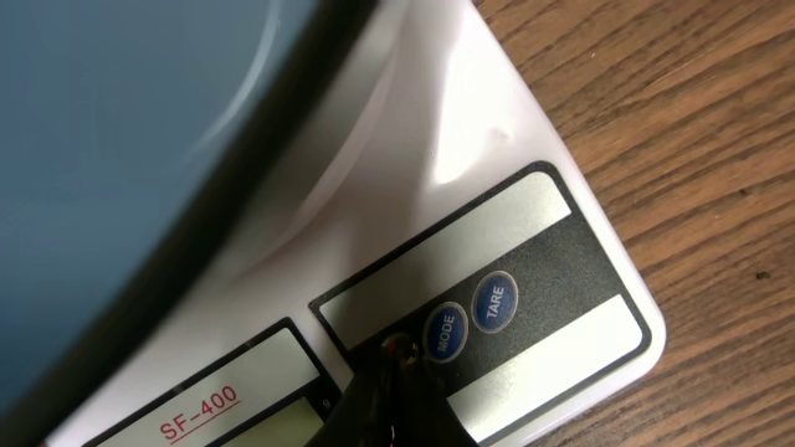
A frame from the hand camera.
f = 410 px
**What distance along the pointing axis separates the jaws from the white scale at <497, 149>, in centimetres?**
2 centimetres.

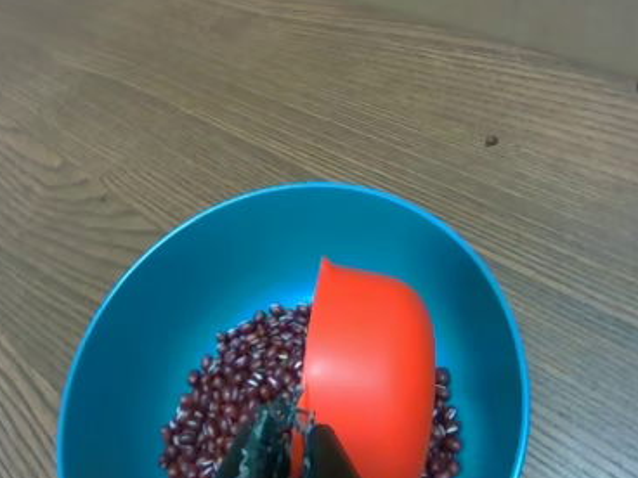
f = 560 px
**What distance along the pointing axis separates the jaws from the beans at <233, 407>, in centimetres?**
12 centimetres.

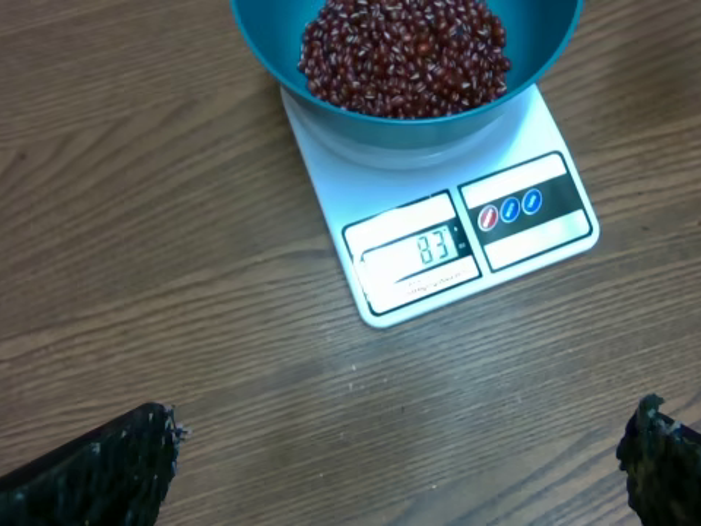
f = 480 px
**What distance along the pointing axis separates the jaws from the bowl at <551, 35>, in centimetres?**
19 centimetres.

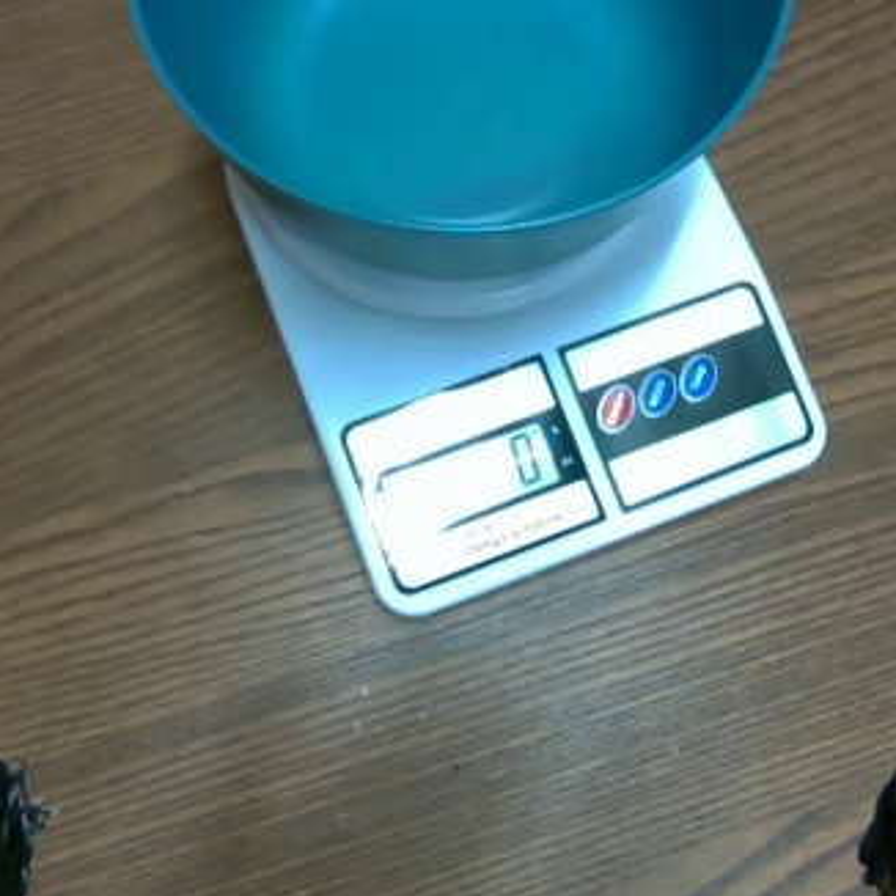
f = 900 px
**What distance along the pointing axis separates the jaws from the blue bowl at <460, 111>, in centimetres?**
24 centimetres.

